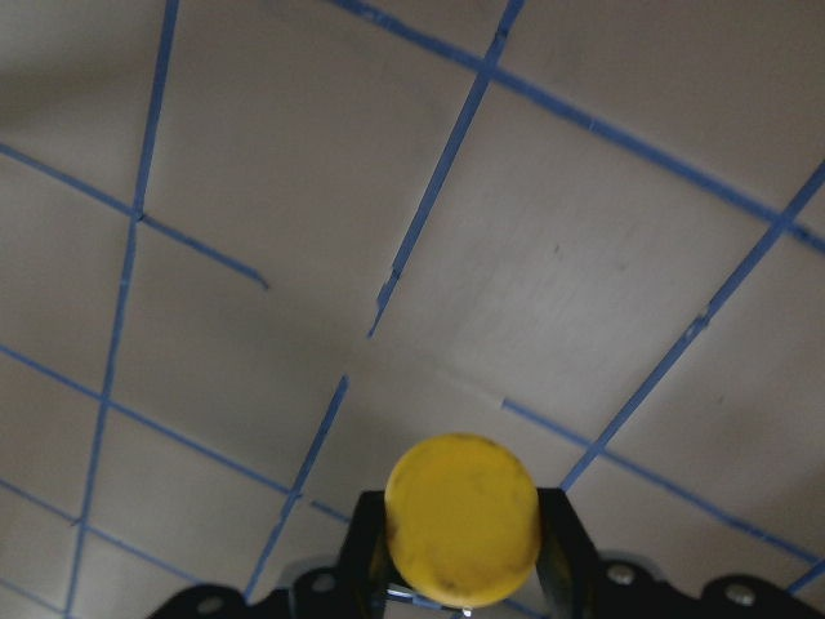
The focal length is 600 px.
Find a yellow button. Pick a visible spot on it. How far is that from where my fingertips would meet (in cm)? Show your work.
Where the fingertips would meet: at (459, 527), depth ≈ 16.0 cm
Yellow button: at (459, 497), depth ≈ 13.9 cm
Forward = object depth - fingertip depth = 13.9 - 16.0 = -2.1 cm
Right of the fingertips ≈ -0.2 cm
Down from the fingertips ≈ -1.5 cm
Total distance = √(forward² + right² + down²) = √((-2.1)² + (-0.2)² + (-1.5)²) = 2.6 cm
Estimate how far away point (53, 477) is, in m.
0.76
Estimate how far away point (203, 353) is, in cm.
60.8
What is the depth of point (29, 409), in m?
0.70
